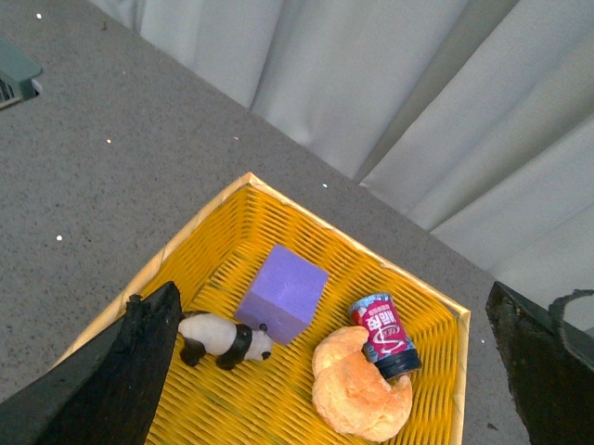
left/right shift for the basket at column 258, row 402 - 43 millimetres to the left
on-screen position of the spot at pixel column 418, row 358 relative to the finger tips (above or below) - Below
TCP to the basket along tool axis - 121 millimetres
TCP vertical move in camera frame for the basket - Down
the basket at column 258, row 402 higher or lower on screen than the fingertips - Lower
